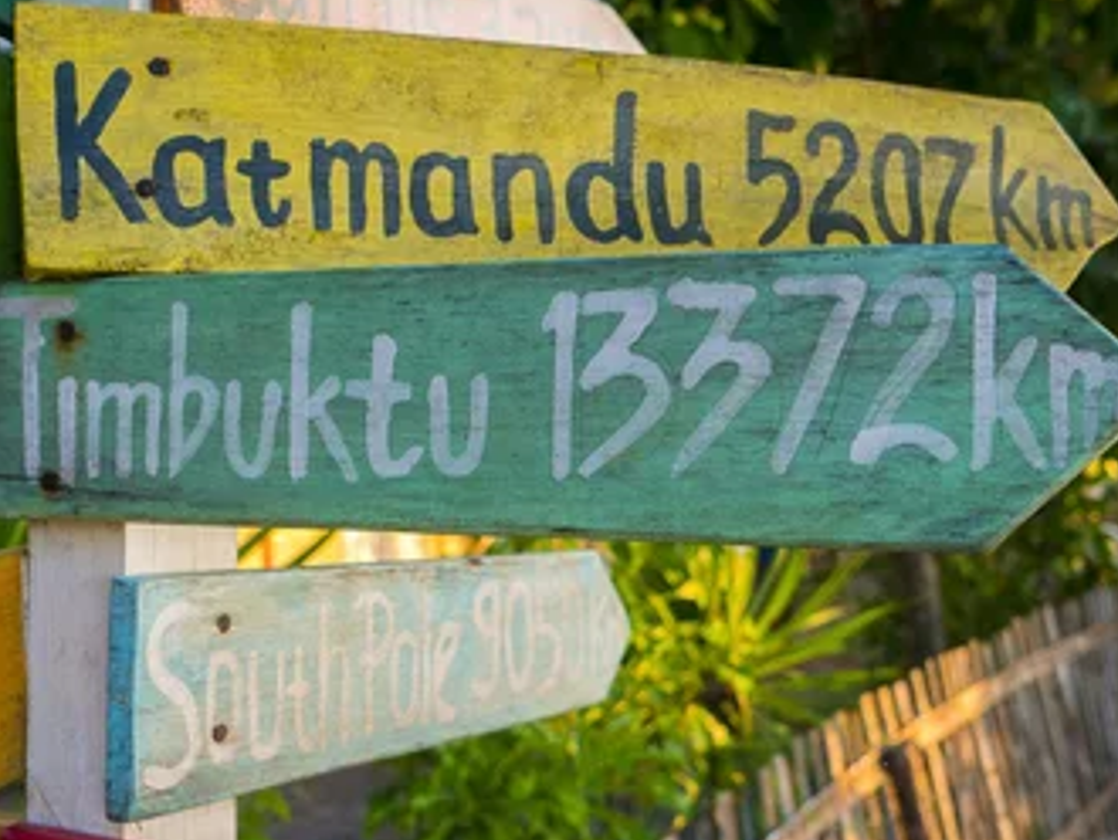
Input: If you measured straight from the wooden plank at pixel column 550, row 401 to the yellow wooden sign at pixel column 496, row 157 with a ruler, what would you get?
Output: 0.156 metres
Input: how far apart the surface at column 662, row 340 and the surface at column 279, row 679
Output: 0.339 metres
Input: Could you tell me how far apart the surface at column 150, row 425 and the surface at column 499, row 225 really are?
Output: 0.207 metres
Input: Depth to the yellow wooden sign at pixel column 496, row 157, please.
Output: 1.104 metres
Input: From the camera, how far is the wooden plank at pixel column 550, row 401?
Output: 1.016 metres
